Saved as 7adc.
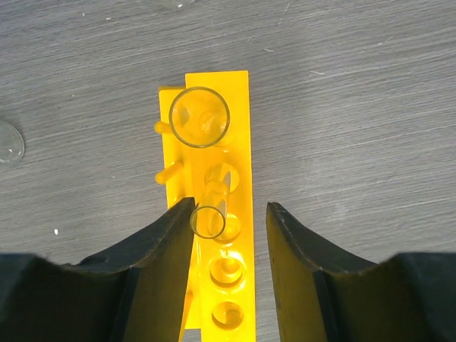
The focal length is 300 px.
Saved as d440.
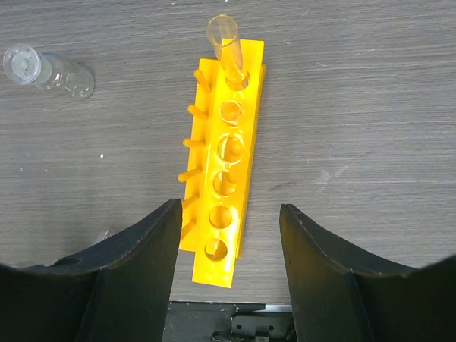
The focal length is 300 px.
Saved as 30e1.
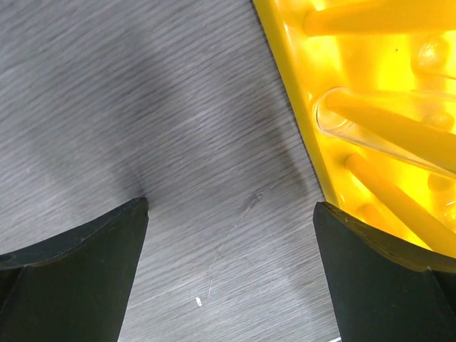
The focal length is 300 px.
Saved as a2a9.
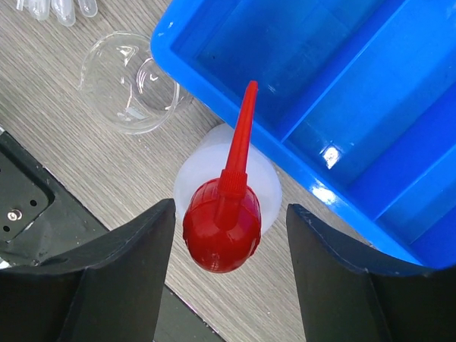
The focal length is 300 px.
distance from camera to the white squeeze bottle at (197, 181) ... 147 mm.
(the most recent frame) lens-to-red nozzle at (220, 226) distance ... 110 mm.
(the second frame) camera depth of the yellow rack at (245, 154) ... 268 mm.
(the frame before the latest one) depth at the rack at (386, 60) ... 125 mm.
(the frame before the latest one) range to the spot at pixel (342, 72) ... 125 mm.
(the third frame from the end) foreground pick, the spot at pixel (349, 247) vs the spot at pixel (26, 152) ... The spot at pixel (349, 247).
